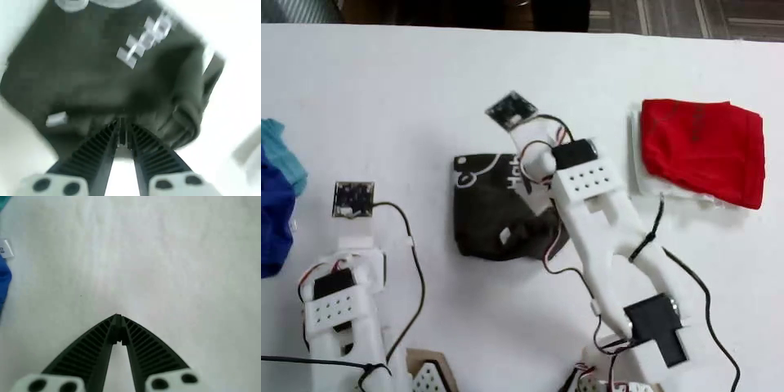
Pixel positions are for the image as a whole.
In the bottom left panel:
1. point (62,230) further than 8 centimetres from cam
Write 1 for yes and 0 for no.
1
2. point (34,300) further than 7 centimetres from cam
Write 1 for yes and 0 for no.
1
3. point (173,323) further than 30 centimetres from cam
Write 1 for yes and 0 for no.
0
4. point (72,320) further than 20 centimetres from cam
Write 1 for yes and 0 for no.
0
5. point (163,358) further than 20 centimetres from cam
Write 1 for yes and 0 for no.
0
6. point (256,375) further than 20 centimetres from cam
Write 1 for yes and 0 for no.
0
